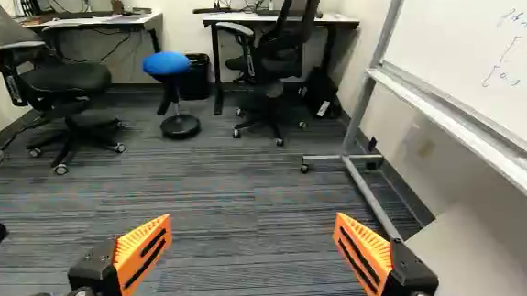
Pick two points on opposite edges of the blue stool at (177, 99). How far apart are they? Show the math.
Actual span ≈ 61.2 cm
Opposite edges: (163, 52), (188, 136)
Span in the image = √((188 - 163)² + (136 - 52)²) = 88 px
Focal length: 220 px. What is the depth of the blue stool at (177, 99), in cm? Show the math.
Depth = focal length × actual span / span in the image = 220 × 61.2 / 88 = 153.0 cm
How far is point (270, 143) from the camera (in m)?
1.78
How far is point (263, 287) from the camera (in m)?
0.94
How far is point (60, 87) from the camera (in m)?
1.23
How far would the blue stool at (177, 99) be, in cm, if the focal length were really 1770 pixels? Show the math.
Depth = focal length × actual span / span in the image = 1770 × 61.2 / 88 = 1231.0 cm
